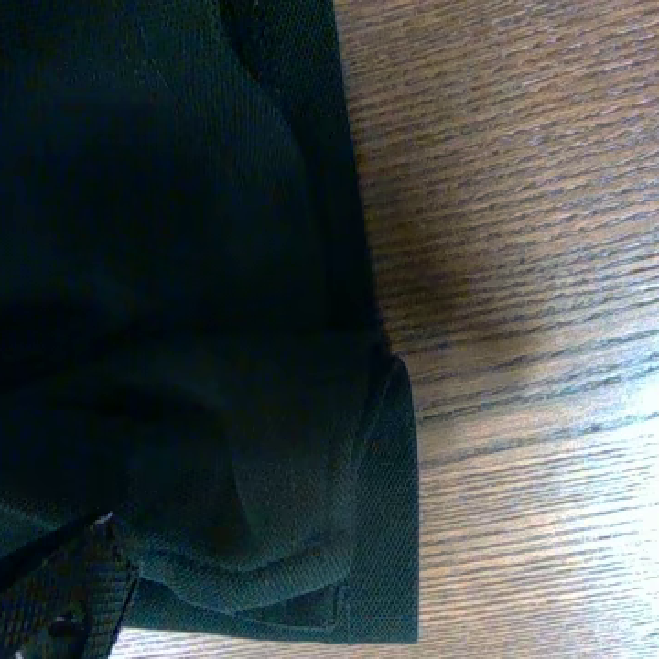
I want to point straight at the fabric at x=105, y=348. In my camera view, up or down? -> up
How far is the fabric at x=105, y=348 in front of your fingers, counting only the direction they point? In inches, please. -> about 1.7 in
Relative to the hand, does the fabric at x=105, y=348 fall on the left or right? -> left
